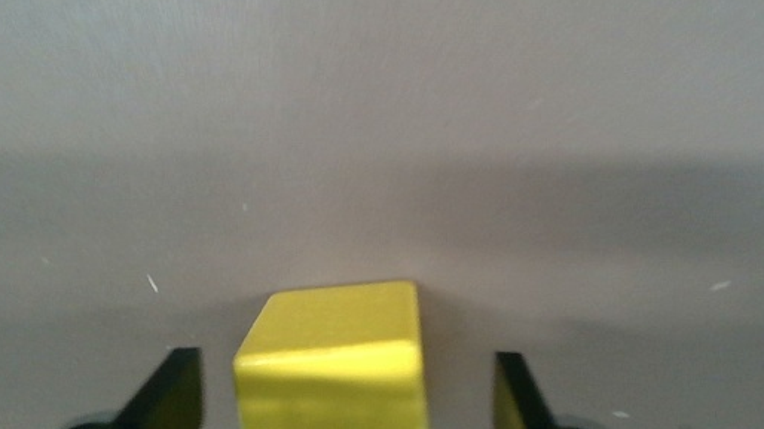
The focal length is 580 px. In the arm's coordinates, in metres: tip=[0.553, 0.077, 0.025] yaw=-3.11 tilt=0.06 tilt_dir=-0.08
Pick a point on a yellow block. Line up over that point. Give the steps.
Yellow block: pixel (329, 361)
Spot straight below the gripper: (352, 373)
Gap right in the image ≈ -0.004 m
Gap up in the image ≈ 0.013 m
Image right, in the arm's axes = (cos(yaw), sin(yaw)) = (cos(-3.11), sin(-3.11)) = (-1.000, -0.032)
Image up, in the arm's axes = (-sin(yaw), cos(yaw)) = (0.032, -1.000)
Move = gap right × image right + gap up × image up = -0.004 × (-1.000, -0.032) + 0.013 × (0.032, -1.000) = (0.004, -0.013) m
Target = tip + move = (0.553, 0.077) + (0.004, -0.013) = (0.557, 0.064) m
Distance to move = √(0.004² + (-0.013)²) = 0.014 m
Lined up before the move (within 0.02 m)? 0.014 < 0.02, so yes
